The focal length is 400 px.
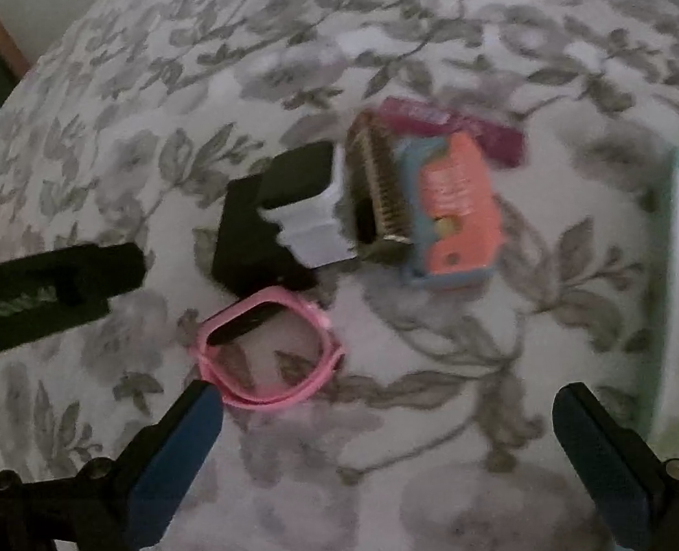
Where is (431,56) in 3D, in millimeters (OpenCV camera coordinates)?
(56, -140, 222)

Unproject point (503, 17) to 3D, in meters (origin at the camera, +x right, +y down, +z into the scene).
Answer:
(0.113, -0.187, 0.226)

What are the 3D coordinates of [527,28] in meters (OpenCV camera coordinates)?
(0.126, -0.173, 0.216)

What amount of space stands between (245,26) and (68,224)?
0.22 metres

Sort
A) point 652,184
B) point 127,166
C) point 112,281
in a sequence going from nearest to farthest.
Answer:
point 112,281, point 652,184, point 127,166

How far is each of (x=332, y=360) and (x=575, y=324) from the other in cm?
10.4

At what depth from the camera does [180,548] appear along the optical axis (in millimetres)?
151

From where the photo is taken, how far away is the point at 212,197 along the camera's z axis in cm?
22.0

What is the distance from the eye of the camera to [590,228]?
0.16 meters

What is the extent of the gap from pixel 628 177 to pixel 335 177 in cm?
15.2

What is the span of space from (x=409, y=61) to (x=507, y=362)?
0.617 ft

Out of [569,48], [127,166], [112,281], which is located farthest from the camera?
[127,166]

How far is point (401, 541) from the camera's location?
0.438 feet

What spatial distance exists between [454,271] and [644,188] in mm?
121

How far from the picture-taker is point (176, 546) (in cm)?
15.1

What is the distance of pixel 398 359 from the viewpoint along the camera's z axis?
6.40 inches

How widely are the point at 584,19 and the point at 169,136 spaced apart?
31.7 centimetres

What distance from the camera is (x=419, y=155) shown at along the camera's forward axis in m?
0.17

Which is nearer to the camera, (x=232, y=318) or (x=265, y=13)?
(x=232, y=318)

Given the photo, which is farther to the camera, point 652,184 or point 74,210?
point 74,210

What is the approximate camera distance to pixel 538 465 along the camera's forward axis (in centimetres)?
13.2

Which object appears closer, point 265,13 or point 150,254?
point 150,254

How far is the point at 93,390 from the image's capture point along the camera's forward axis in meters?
0.19
